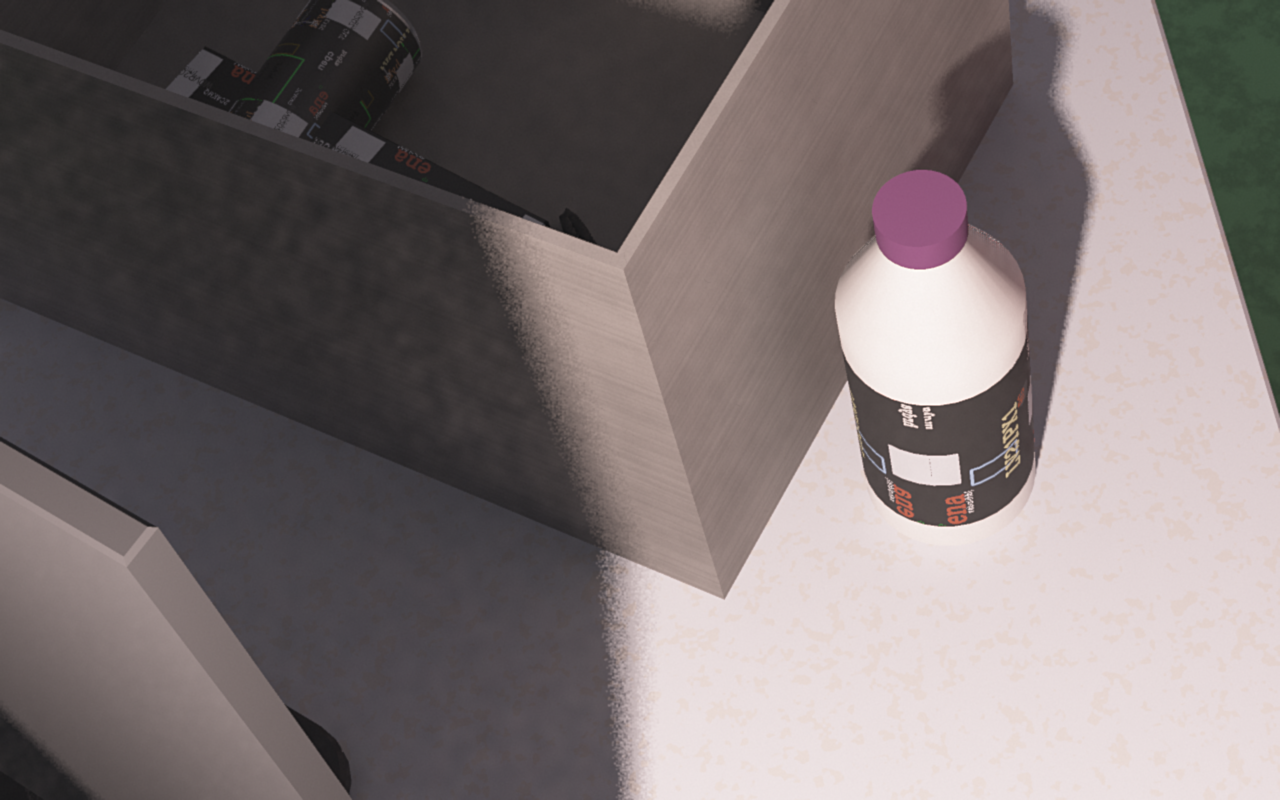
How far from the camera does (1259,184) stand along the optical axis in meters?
1.71

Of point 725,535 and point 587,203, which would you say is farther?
point 587,203

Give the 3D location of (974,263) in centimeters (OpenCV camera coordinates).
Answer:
(10.9, -4.4, 78.1)

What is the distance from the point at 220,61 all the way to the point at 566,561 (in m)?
0.27

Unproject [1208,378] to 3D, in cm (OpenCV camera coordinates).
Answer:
(21.5, -0.8, 91.1)

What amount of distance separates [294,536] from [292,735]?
503 millimetres

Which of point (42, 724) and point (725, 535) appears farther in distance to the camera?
point (725, 535)

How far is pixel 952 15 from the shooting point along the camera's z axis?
899mm

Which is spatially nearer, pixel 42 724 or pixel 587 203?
pixel 42 724

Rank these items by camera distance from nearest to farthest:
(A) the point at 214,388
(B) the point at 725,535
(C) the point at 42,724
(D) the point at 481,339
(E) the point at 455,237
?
(C) the point at 42,724, (E) the point at 455,237, (D) the point at 481,339, (B) the point at 725,535, (A) the point at 214,388

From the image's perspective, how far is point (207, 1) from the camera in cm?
109.5

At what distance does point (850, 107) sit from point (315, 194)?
19.1cm

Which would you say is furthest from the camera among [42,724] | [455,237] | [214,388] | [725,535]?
[214,388]

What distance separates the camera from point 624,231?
98.9 centimetres

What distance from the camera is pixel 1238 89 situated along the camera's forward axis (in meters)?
1.75

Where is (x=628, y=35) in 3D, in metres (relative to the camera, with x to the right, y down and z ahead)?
(-0.005, -0.158, 1.043)

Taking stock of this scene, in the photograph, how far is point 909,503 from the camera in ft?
2.86

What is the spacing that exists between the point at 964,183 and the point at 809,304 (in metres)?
0.14

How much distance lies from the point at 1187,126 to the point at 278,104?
37.0 centimetres

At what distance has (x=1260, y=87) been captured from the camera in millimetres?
1749

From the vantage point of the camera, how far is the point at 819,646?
88.1 centimetres

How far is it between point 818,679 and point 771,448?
3.39 inches

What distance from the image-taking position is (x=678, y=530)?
0.86m
